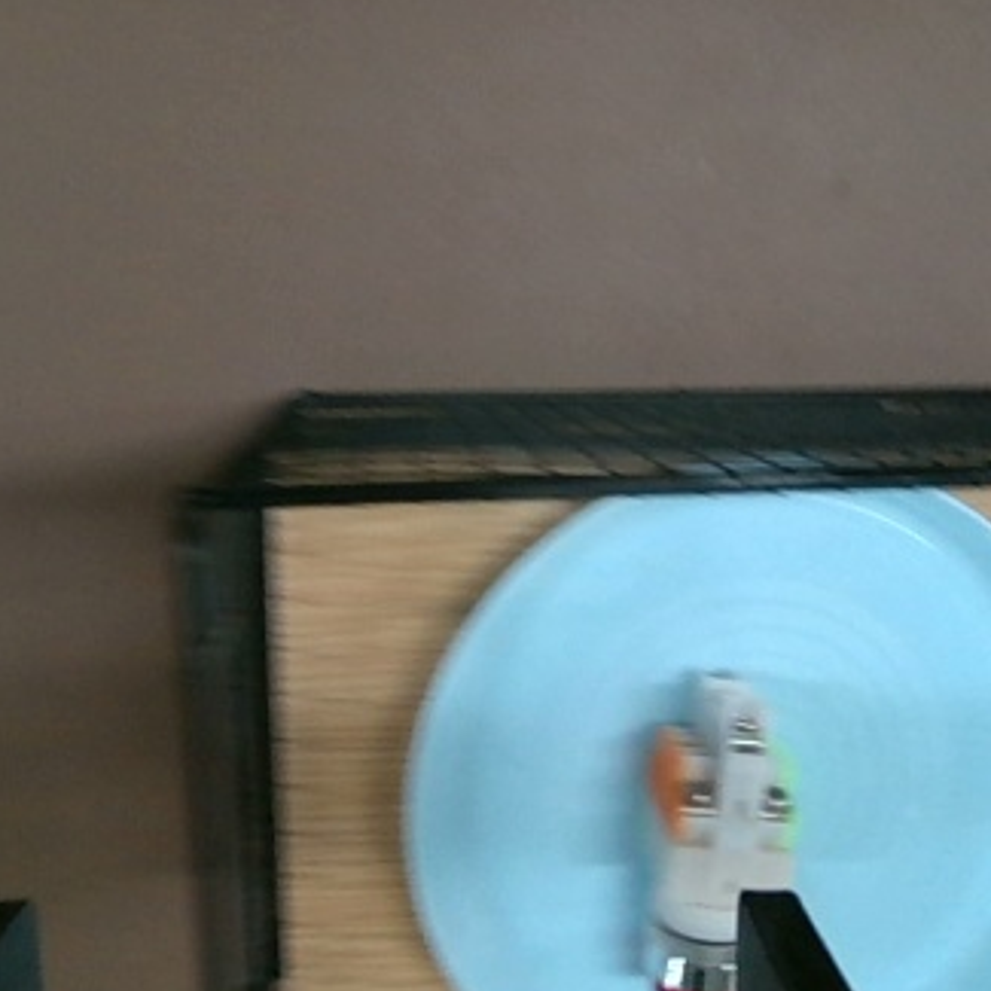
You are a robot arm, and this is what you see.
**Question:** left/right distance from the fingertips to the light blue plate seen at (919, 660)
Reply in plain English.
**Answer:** I'd say 130 mm to the right.

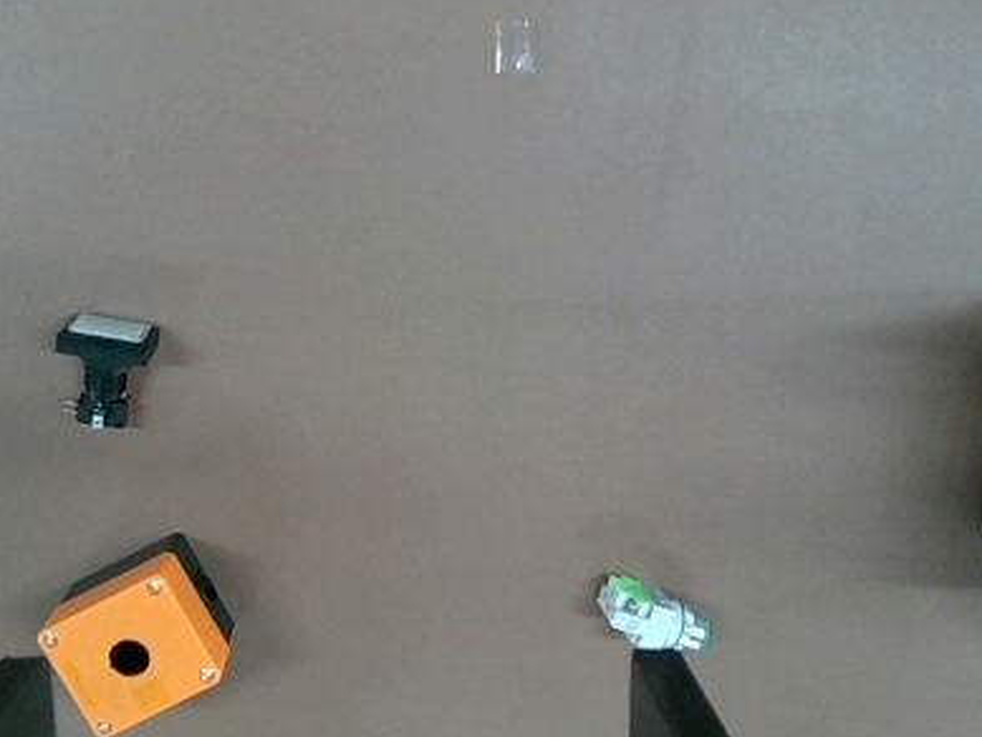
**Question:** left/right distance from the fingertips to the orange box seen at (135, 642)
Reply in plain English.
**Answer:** I'd say 141 mm to the left.

